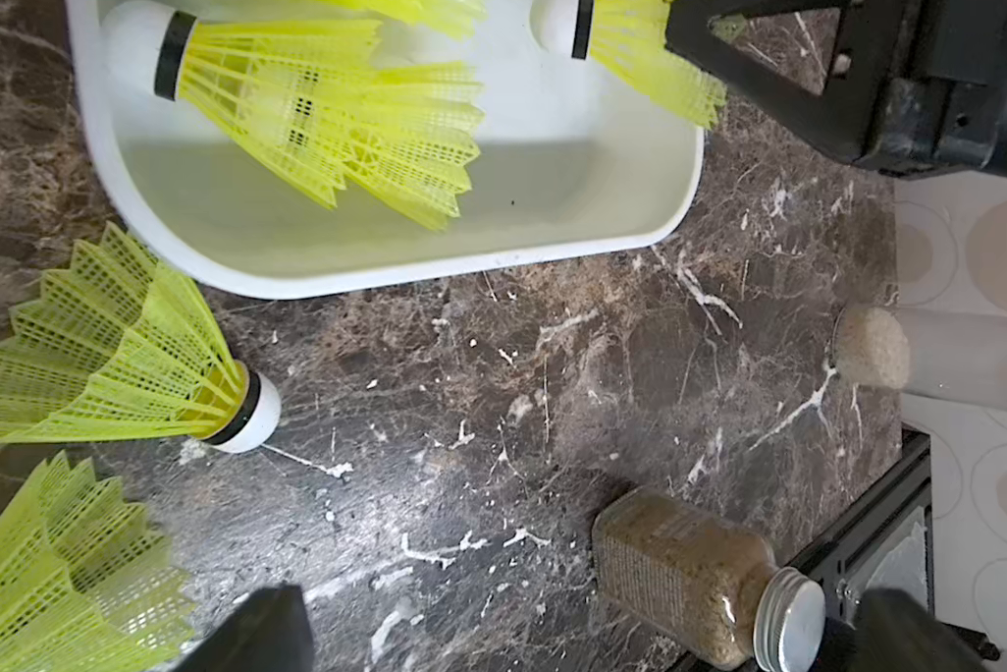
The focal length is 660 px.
The real width of the spice jar located at (688, 570) is roughly 6.0 cm.
For the shuttlecock located at (67, 606) versus the spice jar located at (688, 570), closer to the camera is the shuttlecock.
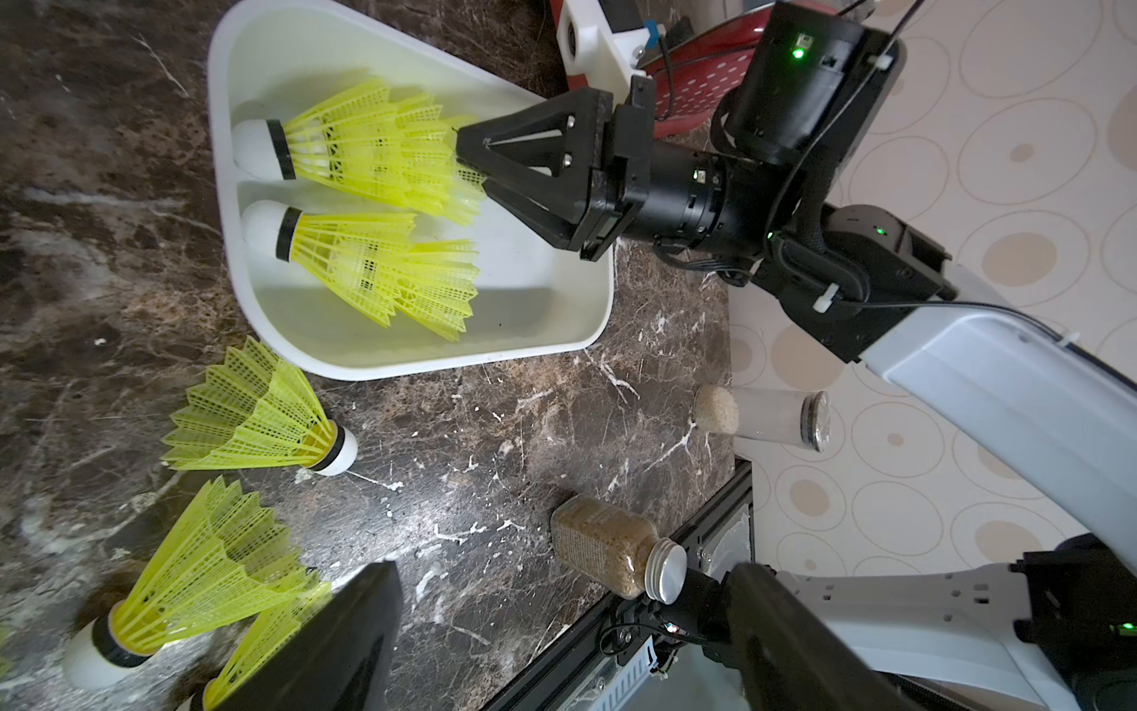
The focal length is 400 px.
For the shuttlecock located at (222, 571) versus the spice jar located at (606, 541), closer to the camera is the shuttlecock.
